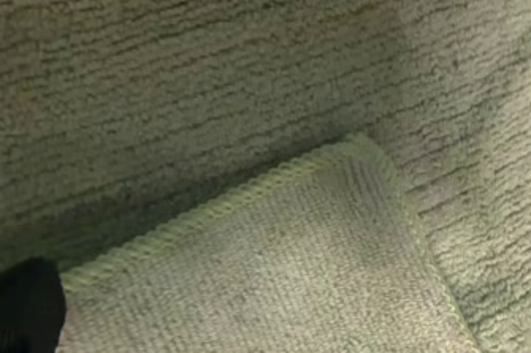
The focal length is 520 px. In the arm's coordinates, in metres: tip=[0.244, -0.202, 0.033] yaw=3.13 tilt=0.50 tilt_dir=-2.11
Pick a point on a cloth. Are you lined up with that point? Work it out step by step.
Cloth: at (121, 3)
Spot straight below the gripper: (252, 229)
Offset right in the picture ≈ -0.033 m
Offset up in the picture ≈ 0.057 m
Picture right, in the arm's axes = (cos(yaw), sin(yaw)) = (cos(3.13), sin(3.13)) = (-1.000, 0.012)
Picture up, in the arm's axes = (-sin(yaw), cos(yaw)) = (-0.012, -1.000)
Move = offset right × picture right + offset up × picture up = -0.033 × (-1.000, 0.012) + 0.057 × (-0.012, -1.000) = (0.032, -0.057) m
New position = tip + move = (0.244, -0.202) + (0.032, -0.057) = (0.276, -0.259) m
Length of the move = √(0.032² + (-0.057)²) = 0.065 m
Lined up (within 0.02 m)? 0.065 ≥ 0.02, so no
